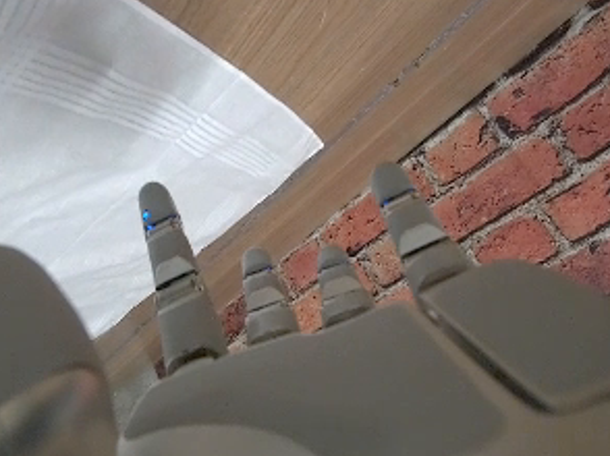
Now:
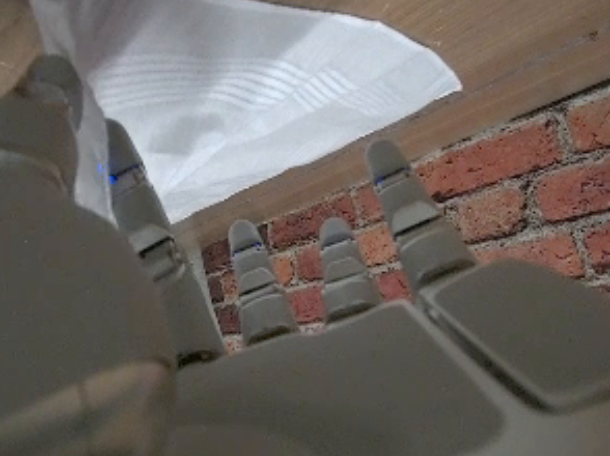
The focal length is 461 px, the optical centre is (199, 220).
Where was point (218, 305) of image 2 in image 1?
hidden
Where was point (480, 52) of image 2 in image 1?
[307, 107]
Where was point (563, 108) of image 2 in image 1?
[421, 152]
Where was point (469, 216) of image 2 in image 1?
[380, 261]
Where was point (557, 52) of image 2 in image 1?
[377, 101]
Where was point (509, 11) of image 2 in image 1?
[304, 69]
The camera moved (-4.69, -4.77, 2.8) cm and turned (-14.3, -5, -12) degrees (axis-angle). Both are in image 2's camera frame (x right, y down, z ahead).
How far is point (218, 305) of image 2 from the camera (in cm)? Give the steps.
In image 1: hidden, so can't triangulate
Estimated depth ≈ 106.8 cm
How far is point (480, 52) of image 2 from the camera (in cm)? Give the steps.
In image 1: (307, 107)
Lens distortion: small, but non-square pixels can throw off triangulation
Estimated depth ≈ 32.4 cm
